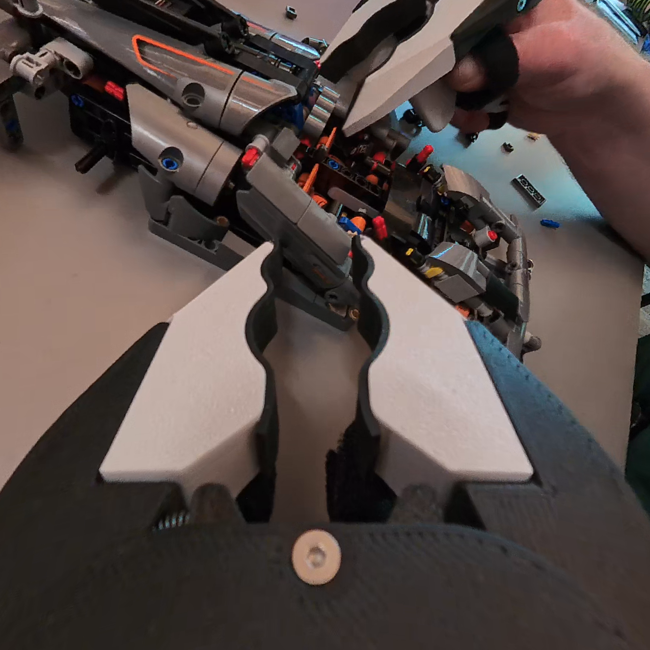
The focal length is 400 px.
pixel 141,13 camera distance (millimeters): 137
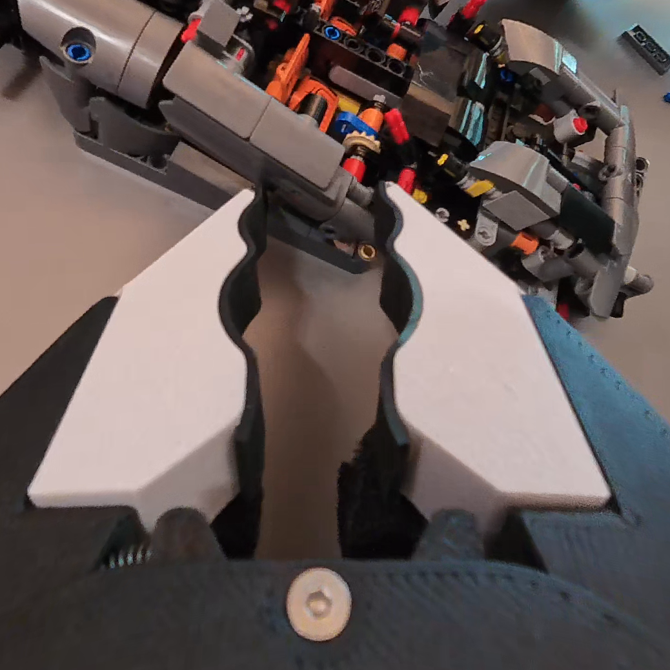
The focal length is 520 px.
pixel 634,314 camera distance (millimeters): 219
